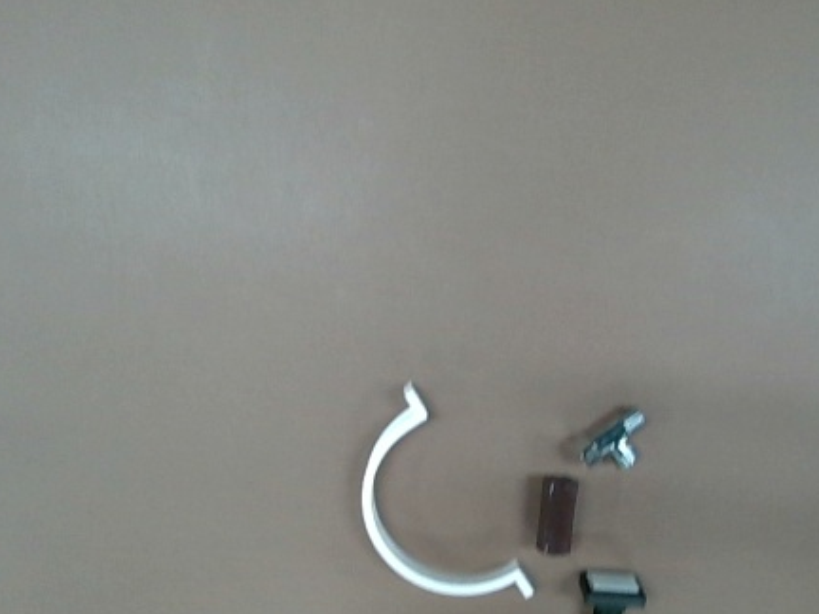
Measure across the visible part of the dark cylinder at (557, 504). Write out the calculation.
Real span ≈ 6.4 cm
Opposite edges: (553, 554), (560, 477)
Span in pixels = √((560 − 553)² + (554 − 477)²) = 77 px
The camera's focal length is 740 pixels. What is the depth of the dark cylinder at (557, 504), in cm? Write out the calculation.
Distance = focal length × real span / span in pixels = 740 × 6.4 / 77 = 61.5 cm
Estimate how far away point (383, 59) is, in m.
0.547
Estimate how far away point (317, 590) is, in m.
0.618
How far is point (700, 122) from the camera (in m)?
0.565
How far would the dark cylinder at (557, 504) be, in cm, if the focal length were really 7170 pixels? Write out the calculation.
Distance = focal length × real span / span in pixels = 7170 × 6.4 / 77 = 595.9 cm
